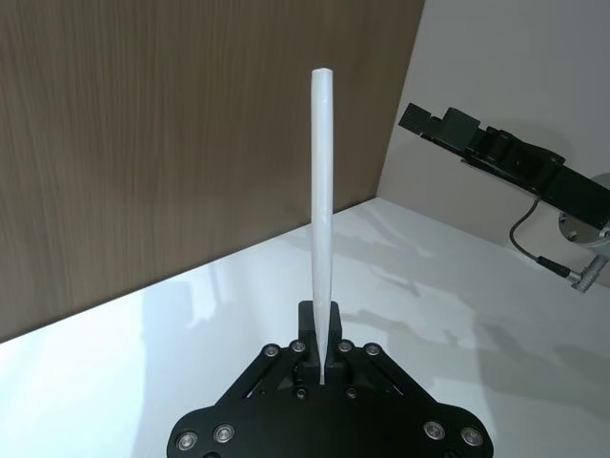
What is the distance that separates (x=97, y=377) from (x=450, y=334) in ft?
1.288

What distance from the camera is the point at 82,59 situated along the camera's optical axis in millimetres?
305

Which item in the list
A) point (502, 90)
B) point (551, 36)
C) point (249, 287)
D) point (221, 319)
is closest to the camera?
point (221, 319)

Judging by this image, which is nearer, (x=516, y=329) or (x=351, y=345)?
(x=351, y=345)

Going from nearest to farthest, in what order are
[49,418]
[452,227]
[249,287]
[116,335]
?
[49,418] < [116,335] < [249,287] < [452,227]

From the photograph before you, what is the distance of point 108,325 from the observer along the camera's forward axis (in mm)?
386

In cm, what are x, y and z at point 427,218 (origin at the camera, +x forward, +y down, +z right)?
(82.7, -2.9, 27.2)

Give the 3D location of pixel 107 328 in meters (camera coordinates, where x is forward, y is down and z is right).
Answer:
(0.382, 0.100, -0.202)

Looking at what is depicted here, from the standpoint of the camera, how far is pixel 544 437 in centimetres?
35.1

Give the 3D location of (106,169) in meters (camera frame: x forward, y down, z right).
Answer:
(0.359, -0.059, -0.191)

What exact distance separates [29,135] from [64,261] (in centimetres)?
12.5

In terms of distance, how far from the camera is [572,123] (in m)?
0.634

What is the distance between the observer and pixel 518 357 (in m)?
0.450

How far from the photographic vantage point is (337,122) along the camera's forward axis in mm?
639

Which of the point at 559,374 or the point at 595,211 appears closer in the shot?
the point at 595,211

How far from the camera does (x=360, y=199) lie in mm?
838

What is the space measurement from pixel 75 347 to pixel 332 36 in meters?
0.503

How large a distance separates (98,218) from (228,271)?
18.4 centimetres

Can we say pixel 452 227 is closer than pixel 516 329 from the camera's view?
No

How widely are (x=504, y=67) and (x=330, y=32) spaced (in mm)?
349

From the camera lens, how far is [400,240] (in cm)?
69.9

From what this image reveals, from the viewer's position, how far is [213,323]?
416mm

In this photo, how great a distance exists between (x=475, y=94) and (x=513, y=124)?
0.293 ft
